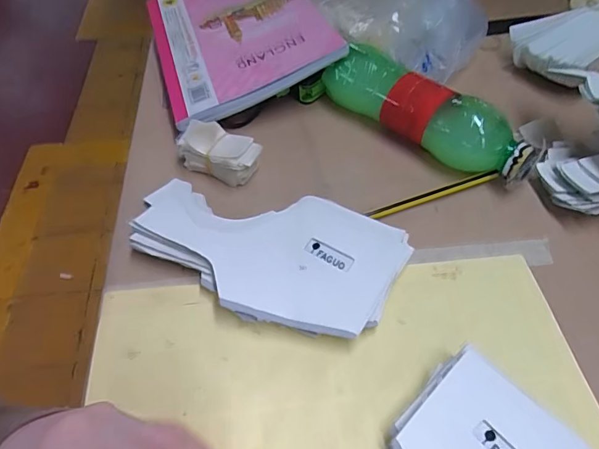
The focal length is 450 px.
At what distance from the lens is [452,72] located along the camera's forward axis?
45.3 centimetres

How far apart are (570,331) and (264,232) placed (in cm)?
22.6

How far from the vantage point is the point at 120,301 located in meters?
0.323

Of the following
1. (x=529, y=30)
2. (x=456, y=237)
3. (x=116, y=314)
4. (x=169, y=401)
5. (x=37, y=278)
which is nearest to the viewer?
(x=169, y=401)

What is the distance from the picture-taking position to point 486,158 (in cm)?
37.7

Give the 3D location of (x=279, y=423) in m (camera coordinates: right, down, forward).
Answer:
(-0.012, 0.120, 0.269)

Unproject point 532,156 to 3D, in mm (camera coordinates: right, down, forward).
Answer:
(183, -53, 351)

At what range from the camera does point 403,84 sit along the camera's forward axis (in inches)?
15.27

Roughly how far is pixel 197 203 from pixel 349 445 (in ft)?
0.685

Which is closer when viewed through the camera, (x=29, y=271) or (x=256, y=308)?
(x=256, y=308)

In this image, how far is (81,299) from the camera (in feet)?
3.664

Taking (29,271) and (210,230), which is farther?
(29,271)

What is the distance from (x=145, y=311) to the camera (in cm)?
31.8

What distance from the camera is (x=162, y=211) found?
1.166 feet

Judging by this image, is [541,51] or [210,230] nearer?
[210,230]

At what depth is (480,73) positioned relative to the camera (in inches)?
18.75

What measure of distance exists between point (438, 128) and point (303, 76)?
0.130m

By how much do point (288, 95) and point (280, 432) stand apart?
0.316 metres

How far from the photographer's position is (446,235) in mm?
357

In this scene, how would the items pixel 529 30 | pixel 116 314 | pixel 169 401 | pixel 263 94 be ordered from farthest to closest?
pixel 529 30, pixel 263 94, pixel 116 314, pixel 169 401

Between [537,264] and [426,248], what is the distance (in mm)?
82

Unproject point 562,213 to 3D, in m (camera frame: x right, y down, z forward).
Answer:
(0.213, -0.009, 0.359)

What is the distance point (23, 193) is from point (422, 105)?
4.310ft
